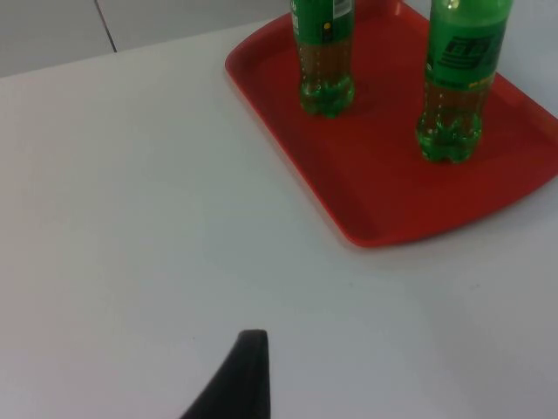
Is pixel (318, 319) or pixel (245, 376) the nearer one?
Measured from the camera, the closer of pixel (318, 319) and pixel (245, 376) is pixel (245, 376).
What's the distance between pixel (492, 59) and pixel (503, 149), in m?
Between pixel (492, 59) and pixel (503, 149), the distance is 0.122 m.
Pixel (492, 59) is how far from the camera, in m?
The estimated depth of pixel (492, 59) from the camera is 0.444 m.
